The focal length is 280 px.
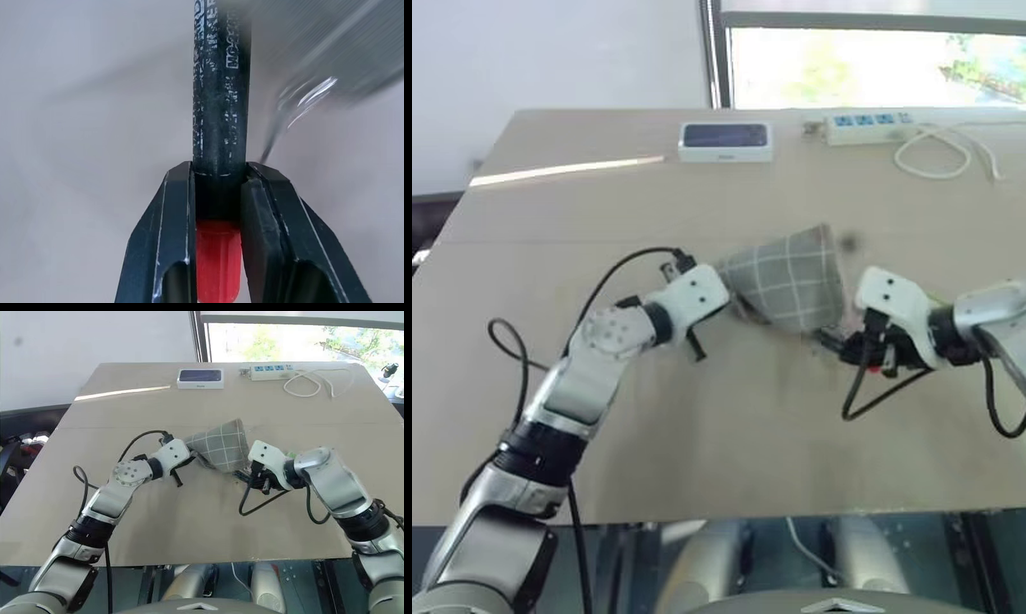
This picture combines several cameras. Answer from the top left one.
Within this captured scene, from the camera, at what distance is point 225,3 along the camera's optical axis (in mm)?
82

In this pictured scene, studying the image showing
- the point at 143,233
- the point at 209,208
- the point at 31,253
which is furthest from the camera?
the point at 31,253

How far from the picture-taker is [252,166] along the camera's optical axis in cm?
9.1

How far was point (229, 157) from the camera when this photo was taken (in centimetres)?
8.6

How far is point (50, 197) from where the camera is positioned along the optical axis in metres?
0.142

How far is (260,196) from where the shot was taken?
0.074 metres

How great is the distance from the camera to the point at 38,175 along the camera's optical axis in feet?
0.475

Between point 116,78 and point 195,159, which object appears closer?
point 195,159

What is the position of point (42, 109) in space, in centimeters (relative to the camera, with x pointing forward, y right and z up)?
(15.0, -8.8, 2.3)

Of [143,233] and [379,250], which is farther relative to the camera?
[379,250]

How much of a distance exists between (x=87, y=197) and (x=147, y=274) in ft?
0.308

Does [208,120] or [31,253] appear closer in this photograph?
[208,120]

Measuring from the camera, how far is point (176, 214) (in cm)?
6.7

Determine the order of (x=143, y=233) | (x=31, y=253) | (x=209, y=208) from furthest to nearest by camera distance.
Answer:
(x=31, y=253), (x=209, y=208), (x=143, y=233)

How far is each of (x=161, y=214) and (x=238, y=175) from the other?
30 millimetres

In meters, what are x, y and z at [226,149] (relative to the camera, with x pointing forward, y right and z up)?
(0.086, 0.007, 0.001)

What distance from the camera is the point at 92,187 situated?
5.51 inches

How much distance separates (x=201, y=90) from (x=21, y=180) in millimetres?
117

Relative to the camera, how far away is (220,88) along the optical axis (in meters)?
0.084

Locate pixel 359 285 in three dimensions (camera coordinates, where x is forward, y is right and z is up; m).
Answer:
(0.057, 0.031, -0.027)

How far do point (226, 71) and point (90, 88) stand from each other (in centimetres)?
9.5

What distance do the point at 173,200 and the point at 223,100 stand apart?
1.31 inches

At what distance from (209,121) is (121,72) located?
0.083 meters
